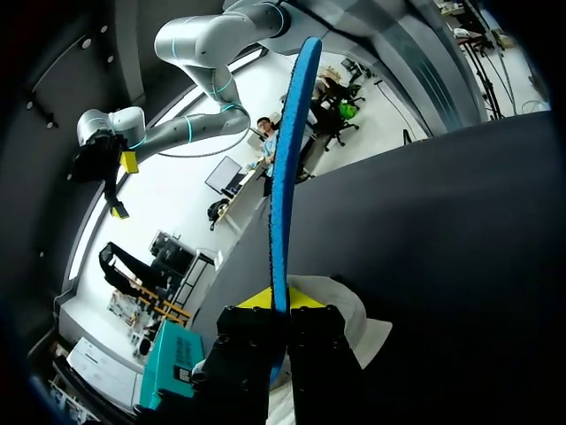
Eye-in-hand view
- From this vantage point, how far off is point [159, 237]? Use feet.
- Around 7.3 feet.
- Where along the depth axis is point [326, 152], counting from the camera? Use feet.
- It's about 9.6 feet away.
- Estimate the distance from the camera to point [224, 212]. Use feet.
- Point [224, 212] sits about 8.1 feet away.
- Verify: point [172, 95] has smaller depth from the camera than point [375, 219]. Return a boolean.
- False
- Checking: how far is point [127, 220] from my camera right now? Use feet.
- About 7.5 feet.
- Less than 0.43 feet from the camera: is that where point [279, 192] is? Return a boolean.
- True
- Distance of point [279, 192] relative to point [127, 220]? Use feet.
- Around 11.0 feet.
